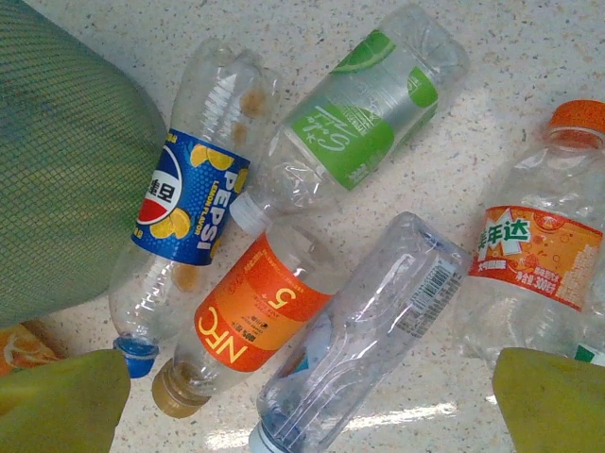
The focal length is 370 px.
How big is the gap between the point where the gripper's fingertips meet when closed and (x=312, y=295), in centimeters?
11.4

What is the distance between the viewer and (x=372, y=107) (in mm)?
200

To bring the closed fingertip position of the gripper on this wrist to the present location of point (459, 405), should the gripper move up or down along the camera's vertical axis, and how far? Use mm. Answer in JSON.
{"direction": "down", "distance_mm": 81}

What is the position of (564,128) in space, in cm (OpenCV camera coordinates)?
(14.5, -5.6, 20.3)

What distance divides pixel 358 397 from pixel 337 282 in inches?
2.83

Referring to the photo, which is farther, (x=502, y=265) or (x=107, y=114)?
(x=107, y=114)

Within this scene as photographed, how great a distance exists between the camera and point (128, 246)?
0.787 feet

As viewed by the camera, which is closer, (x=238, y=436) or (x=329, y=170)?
(x=329, y=170)

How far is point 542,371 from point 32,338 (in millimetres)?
358

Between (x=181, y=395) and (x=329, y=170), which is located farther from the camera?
(x=181, y=395)

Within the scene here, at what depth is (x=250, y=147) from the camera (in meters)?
0.253

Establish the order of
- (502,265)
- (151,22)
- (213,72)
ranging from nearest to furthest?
(502,265), (213,72), (151,22)

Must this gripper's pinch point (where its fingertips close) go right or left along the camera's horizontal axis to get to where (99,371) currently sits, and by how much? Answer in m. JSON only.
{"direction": "left", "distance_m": 0.047}

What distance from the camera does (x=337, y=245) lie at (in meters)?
0.264

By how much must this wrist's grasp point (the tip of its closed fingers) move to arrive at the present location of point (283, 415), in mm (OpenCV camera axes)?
(-14, 78, 131)

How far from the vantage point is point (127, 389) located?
9.4 centimetres

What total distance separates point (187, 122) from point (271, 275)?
0.356 ft

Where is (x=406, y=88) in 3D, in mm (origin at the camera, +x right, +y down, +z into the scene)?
(55, -76, 196)

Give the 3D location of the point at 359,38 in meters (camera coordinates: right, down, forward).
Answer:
(0.039, -0.135, 0.258)

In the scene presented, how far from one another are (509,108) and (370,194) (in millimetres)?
104

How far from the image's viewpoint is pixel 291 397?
224 mm

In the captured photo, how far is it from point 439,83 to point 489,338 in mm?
136

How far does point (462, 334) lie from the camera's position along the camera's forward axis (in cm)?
20.8

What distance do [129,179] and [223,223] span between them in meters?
0.068

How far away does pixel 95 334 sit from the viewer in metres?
0.311

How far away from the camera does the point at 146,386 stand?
0.299 m

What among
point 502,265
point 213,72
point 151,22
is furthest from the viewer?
point 151,22
